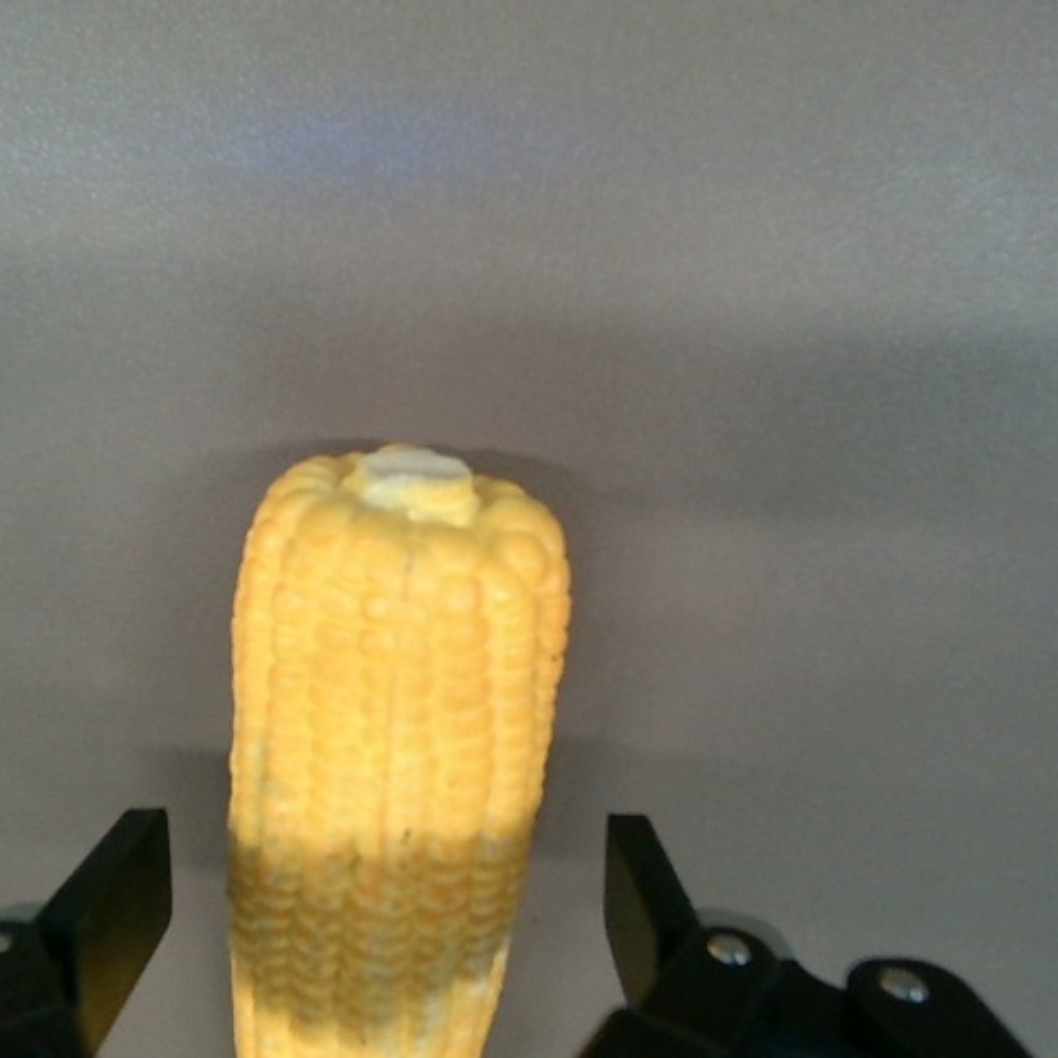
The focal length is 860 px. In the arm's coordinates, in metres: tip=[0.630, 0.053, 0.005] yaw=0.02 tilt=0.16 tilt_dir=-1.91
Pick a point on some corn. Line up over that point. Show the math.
Corn: at (404, 574)
Spot straight below the gripper: (394, 842)
Gap right in the image ≈ 0.006 m
Gap up in the image ≈ 0.065 m
Image right, in the arm's axes = (cos(yaw), sin(yaw)) = (cos(0.02), sin(0.02)) = (1.000, 0.020)
Image up, in the arm's axes = (-sin(yaw), cos(yaw)) = (-0.020, 1.000)
Move = gap right * image right + gap up * image up = 0.006 * (1.000, 0.020) + 0.065 * (-0.020, 1.000) = (0.005, 0.065) m
New position = tip + move = (0.630, 0.053) + (0.005, 0.065) = (0.635, 0.118) m
Length of the move = sqrt(0.005^2 + 0.065^2) = 0.065 m
Lined up already (within 0.02 m)? 0.065 >= 0.02, so no
